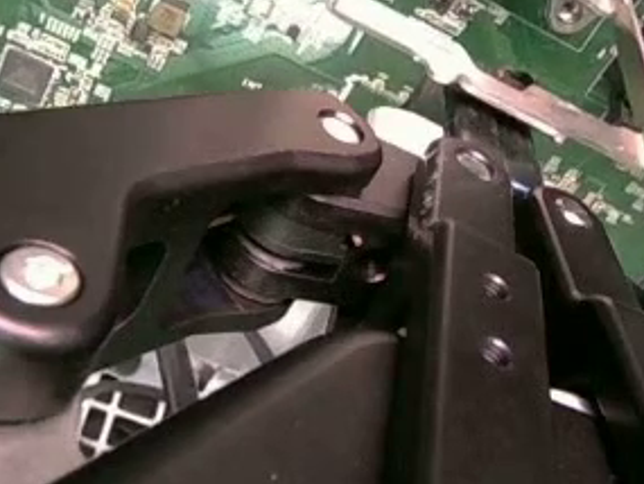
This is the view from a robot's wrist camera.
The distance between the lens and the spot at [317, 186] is 4.4 inches.
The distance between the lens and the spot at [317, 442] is 3.0 inches.
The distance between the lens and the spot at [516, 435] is 3.0 inches.
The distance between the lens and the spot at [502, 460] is 2.9 inches.
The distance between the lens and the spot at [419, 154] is 5.2 inches.
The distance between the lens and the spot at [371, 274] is 4.6 inches.
